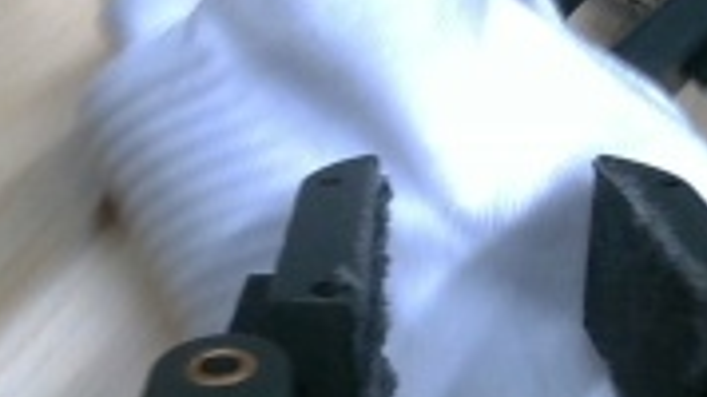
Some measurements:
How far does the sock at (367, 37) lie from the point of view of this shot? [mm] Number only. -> 100
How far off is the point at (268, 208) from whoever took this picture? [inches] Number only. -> 4.1
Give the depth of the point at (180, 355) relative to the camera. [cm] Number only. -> 6.9
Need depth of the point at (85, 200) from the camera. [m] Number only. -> 0.144
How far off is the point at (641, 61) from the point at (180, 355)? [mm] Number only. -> 100
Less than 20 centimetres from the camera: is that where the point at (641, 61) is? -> Yes.
